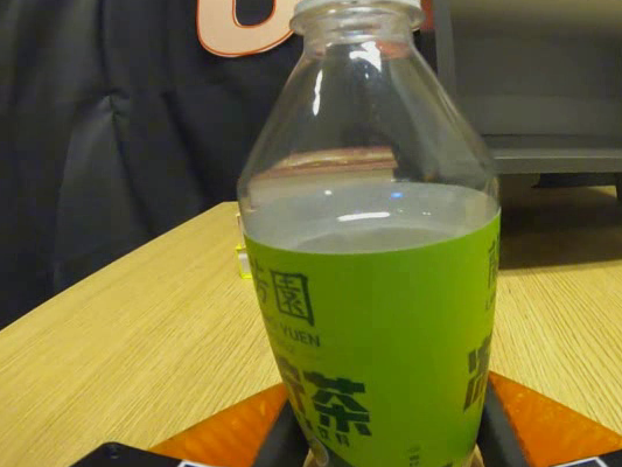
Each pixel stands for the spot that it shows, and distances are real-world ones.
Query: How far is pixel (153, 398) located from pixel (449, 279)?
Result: 0.246 m
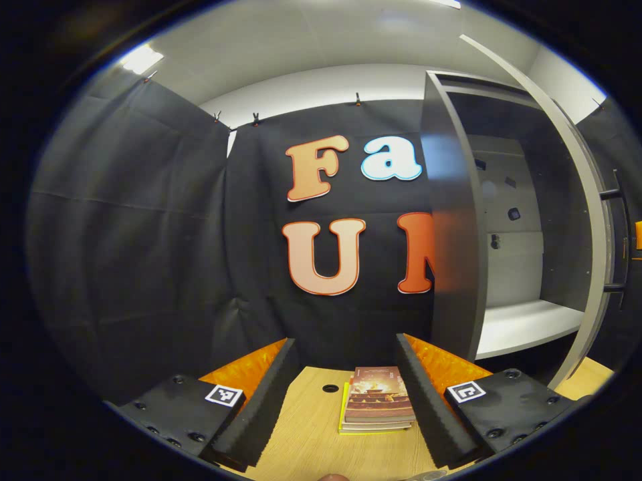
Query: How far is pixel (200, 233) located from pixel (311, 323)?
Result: 0.604 m
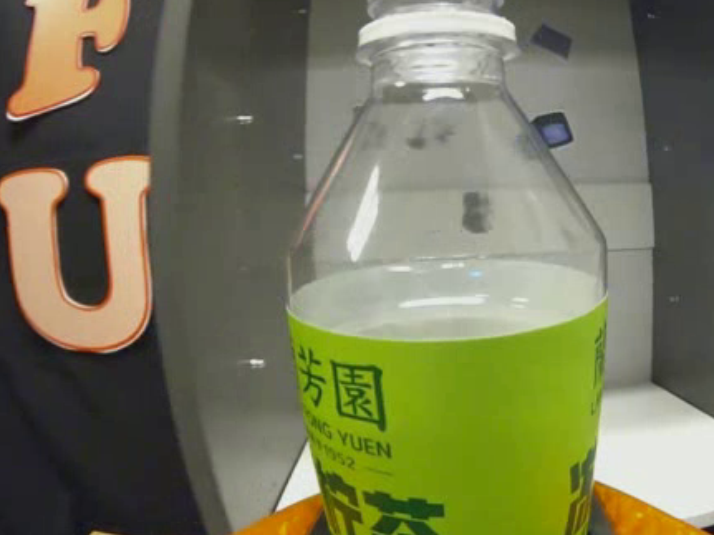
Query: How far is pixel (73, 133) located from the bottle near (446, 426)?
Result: 0.823 m
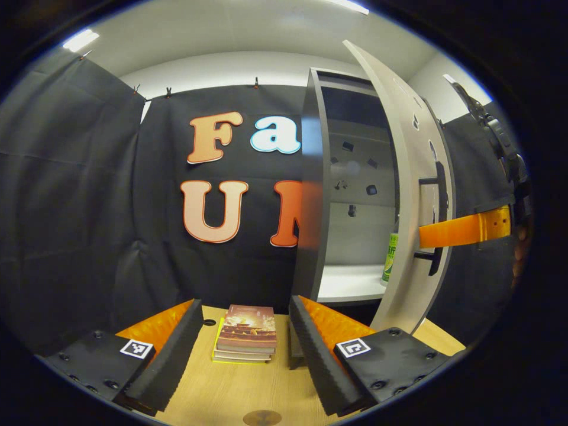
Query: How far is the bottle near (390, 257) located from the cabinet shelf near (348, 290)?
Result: 0.152 m
